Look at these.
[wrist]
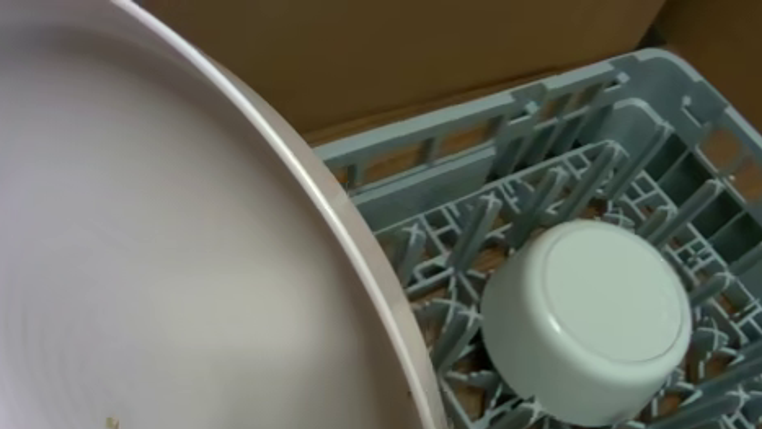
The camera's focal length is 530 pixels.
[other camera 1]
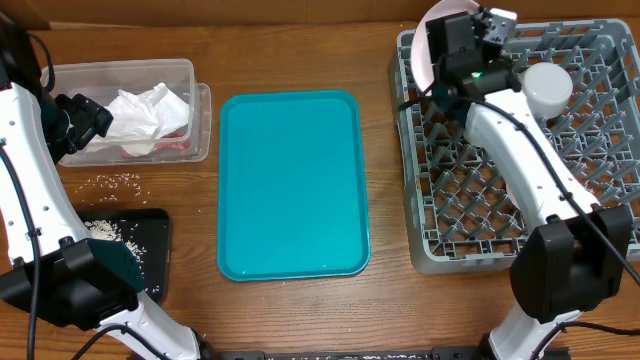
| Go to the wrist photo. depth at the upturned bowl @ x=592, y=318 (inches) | 10.4 |
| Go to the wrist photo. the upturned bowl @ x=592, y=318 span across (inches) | 4.0 |
